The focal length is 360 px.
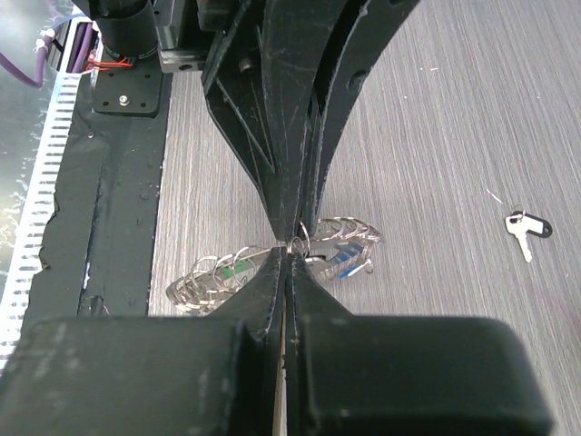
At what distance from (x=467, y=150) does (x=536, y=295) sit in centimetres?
17.7

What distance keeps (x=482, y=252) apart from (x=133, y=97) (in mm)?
417

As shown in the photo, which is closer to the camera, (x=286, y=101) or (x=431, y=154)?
(x=286, y=101)

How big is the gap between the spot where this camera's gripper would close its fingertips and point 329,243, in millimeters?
50

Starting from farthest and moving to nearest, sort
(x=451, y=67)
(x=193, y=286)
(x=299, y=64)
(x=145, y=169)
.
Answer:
(x=451, y=67), (x=145, y=169), (x=193, y=286), (x=299, y=64)

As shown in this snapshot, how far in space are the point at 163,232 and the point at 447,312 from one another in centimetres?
29.2

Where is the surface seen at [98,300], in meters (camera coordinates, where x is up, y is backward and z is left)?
(-0.076, -0.323, 0.177)

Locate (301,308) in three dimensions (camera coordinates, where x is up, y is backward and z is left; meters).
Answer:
(-0.022, -0.085, -0.002)

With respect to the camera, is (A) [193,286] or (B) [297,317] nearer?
(B) [297,317]

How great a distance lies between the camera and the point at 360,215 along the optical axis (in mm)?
378

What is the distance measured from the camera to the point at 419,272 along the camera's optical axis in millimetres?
363

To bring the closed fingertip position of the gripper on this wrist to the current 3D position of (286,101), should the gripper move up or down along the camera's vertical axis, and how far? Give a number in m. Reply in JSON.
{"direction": "up", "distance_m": 0.057}

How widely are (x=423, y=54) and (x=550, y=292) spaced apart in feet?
1.07

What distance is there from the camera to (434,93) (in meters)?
0.45

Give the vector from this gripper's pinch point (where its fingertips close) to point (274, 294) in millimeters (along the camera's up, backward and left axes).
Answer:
(-3, 54, 2)

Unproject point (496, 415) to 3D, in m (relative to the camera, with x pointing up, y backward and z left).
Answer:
(-0.016, -0.029, -0.017)

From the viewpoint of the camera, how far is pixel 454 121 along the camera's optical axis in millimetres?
435

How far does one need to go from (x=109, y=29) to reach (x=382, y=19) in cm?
35.8

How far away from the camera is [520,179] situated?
41.5 centimetres

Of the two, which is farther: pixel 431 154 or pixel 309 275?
pixel 431 154

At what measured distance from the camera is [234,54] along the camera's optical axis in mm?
130

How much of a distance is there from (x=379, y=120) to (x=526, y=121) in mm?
194

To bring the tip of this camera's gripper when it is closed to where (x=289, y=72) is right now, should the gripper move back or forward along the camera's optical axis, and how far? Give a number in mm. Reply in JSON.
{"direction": "back", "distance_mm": 38}

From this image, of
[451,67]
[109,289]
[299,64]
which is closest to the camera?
[299,64]

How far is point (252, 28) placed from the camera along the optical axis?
4.54 inches

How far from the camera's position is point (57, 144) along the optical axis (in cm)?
37.0

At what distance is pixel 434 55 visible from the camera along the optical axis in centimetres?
47.0
